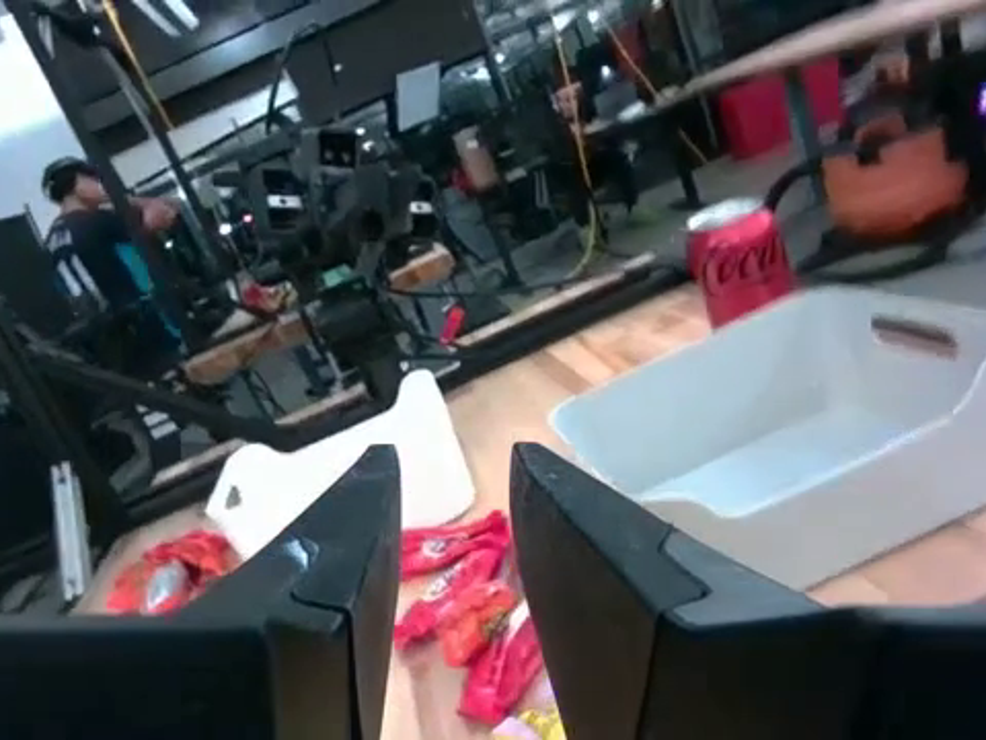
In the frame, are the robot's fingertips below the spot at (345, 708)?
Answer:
No.
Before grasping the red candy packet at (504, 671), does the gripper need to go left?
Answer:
No.
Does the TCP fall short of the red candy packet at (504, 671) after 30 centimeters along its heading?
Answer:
No.
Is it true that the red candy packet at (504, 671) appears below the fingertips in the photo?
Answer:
Yes.
